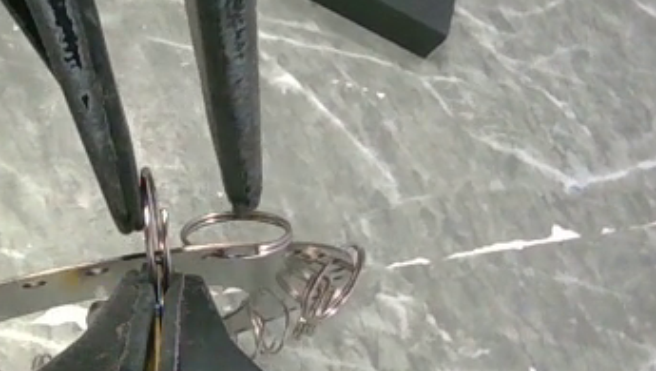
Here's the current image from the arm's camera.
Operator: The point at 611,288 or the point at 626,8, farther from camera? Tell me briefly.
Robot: the point at 626,8
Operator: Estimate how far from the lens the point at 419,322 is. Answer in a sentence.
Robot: I'd say 442 mm.
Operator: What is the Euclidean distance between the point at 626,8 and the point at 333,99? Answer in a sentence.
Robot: I get 278 mm.
